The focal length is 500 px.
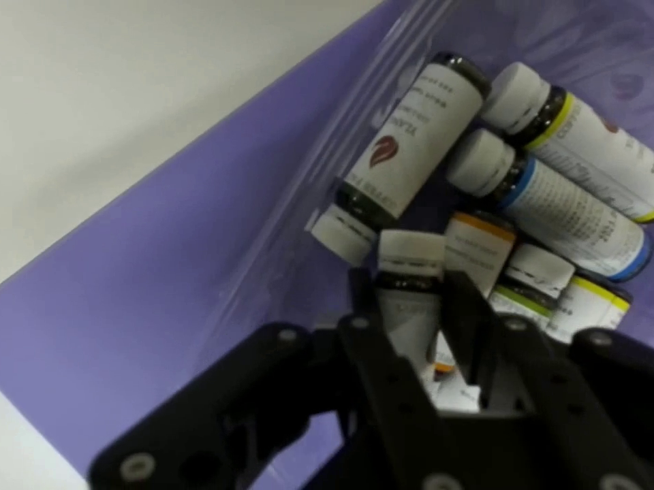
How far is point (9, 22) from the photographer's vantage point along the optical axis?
0.17 meters

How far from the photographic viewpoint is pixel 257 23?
0.18 m

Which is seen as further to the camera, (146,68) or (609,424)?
(146,68)

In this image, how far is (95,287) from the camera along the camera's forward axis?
18.8 cm

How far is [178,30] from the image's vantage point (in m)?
0.18

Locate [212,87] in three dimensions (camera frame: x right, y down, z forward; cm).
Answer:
(-4.2, -5.8, 18.2)

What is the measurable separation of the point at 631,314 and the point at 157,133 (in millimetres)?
206

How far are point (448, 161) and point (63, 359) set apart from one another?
16.4 centimetres

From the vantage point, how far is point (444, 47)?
0.620ft

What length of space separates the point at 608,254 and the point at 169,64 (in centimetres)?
17.3

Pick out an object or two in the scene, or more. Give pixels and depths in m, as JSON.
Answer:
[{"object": "blue-banded bottle", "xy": [576, 214], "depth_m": 0.180}, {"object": "white-capped bottle", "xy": [411, 254], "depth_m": 0.161}, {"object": "orange-banded bottle", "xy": [479, 248], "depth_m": 0.179}]

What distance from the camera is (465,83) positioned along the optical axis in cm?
16.0

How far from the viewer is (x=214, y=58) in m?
0.18

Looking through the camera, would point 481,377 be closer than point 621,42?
Yes

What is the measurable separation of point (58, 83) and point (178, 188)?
0.05m

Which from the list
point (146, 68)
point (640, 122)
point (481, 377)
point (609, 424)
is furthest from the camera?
point (640, 122)

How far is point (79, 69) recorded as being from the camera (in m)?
0.18

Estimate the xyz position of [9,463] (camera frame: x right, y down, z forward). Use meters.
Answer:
(-0.126, 0.087, 0.196)
